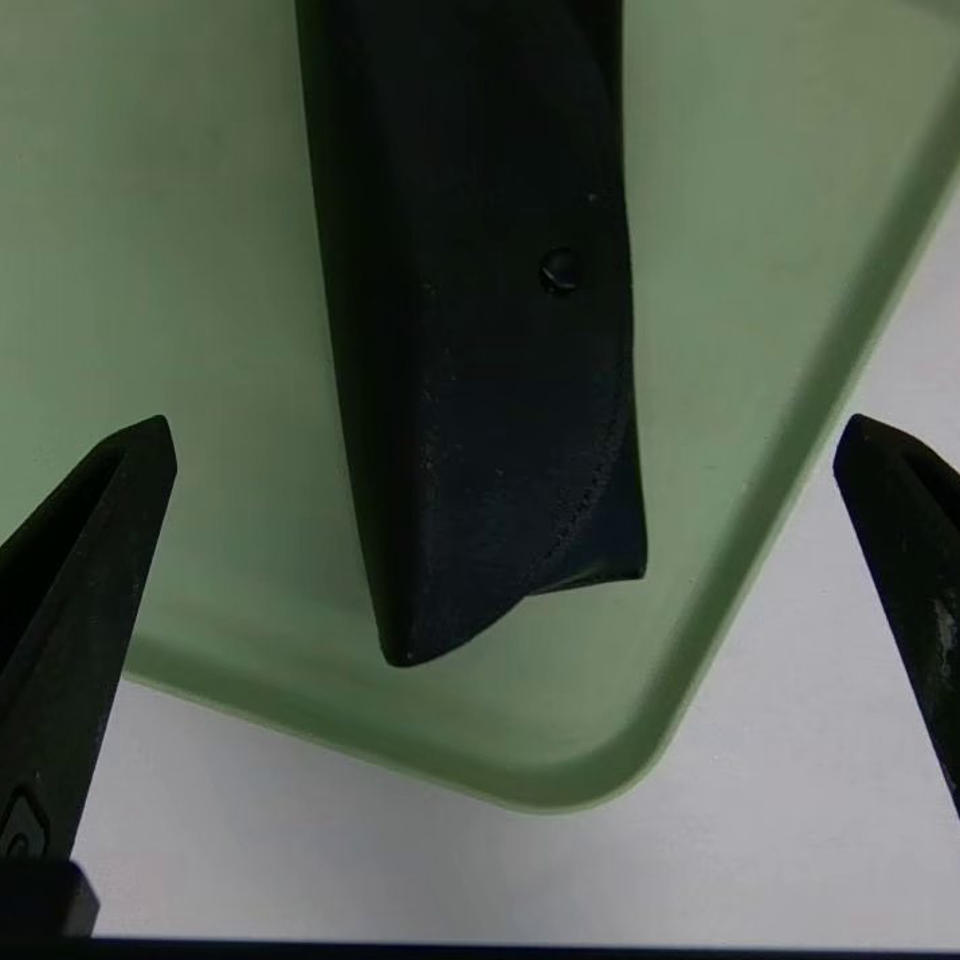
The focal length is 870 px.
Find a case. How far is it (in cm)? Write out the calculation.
Position in the image: (480, 302)
Endpoints: (330, 331), (632, 317)
Apparent span = sqrt((632 - 330)^2 + (331 - 317)^2) = 302 px
True span: about 6.8 cm
Distance from the camera = focal length * true span / apparent span = 870 * 6.8 / 302 = 19.6 cm
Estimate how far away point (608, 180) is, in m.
0.187
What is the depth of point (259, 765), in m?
0.257
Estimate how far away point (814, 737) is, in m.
0.253
